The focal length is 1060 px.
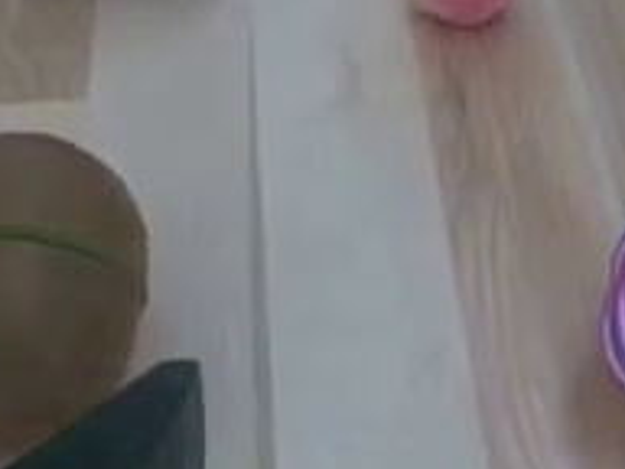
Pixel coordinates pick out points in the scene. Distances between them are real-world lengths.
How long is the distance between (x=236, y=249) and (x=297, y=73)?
0.193 ft

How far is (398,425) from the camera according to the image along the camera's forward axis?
224mm

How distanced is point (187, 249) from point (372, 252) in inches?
1.71

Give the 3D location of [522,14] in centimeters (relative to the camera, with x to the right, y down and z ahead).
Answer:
(5.9, -6.2, 29.6)

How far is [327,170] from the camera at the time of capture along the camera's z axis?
26.4cm

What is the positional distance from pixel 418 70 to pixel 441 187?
0.040m

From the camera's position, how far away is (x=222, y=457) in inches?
8.65

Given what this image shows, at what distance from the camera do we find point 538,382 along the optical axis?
0.230 metres

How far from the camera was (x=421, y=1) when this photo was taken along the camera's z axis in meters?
0.289

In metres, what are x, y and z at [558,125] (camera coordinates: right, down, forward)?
(0.064, -0.028, 0.273)

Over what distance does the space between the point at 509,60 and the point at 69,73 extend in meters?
0.118

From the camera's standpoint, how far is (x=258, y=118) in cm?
27.3

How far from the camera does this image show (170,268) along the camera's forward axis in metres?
0.246

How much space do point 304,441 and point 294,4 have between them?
0.132 meters

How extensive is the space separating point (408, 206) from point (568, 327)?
0.157 ft

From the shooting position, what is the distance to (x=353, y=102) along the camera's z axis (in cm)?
27.7

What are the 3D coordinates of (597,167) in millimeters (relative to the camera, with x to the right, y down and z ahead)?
(72, -17, 265)

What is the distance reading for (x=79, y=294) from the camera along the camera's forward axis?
197 millimetres
